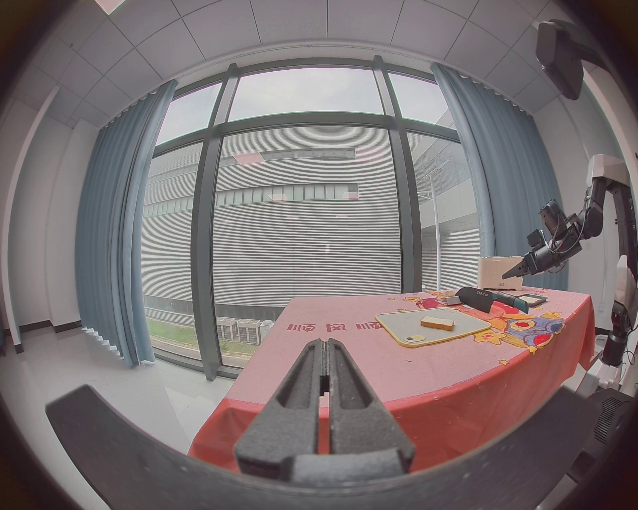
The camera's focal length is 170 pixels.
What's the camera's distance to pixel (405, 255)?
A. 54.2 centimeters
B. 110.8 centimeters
B
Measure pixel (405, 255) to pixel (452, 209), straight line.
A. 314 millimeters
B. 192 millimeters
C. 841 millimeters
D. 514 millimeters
D
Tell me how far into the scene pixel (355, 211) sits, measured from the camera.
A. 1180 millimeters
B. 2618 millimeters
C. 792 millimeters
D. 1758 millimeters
A
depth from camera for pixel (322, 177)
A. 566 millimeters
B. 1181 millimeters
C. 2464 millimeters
B
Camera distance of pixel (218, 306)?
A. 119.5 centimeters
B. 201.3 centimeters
A
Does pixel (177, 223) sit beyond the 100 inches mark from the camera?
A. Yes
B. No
B
